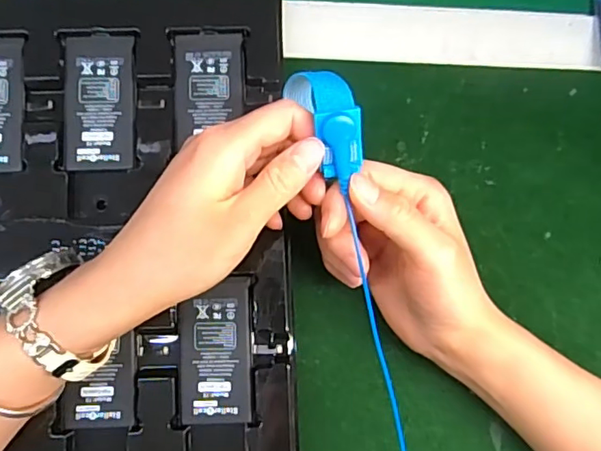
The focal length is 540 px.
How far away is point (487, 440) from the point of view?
35.2 cm

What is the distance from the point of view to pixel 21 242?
32.8cm

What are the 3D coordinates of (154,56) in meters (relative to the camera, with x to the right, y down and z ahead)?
(-0.094, -0.108, 0.348)

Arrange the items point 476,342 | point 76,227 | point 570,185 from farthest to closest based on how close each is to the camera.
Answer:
point 570,185 → point 76,227 → point 476,342

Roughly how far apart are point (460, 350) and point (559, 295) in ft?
0.367

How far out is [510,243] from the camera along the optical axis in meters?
0.370

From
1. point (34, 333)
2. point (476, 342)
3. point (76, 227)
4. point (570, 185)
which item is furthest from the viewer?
point (570, 185)

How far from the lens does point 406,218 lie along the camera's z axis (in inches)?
10.66

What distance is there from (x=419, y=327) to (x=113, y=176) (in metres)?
0.206

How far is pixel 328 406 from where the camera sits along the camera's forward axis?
34.9cm

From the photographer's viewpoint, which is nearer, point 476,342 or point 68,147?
point 476,342

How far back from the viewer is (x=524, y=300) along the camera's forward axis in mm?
365

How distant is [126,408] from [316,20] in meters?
0.286

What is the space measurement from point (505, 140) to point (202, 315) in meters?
0.239

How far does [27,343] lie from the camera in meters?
0.248

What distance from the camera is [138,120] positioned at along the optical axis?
34.4cm

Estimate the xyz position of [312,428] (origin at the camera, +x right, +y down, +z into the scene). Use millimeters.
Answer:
(7, 131, 346)

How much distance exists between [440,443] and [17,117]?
1.119ft

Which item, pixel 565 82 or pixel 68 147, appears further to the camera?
pixel 565 82

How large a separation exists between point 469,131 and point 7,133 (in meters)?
0.304

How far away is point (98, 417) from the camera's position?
1.040 ft

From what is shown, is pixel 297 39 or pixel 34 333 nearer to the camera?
pixel 34 333

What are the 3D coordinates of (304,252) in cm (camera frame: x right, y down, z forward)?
(0.2, 1.8, 35.5)
